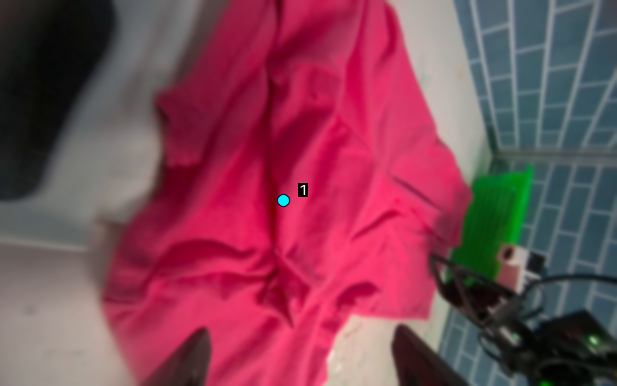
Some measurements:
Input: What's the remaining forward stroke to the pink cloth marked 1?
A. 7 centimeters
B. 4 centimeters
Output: A
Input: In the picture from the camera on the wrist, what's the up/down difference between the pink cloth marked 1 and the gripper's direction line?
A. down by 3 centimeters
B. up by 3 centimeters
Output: B
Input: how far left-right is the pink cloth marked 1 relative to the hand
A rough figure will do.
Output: left by 1 centimeter
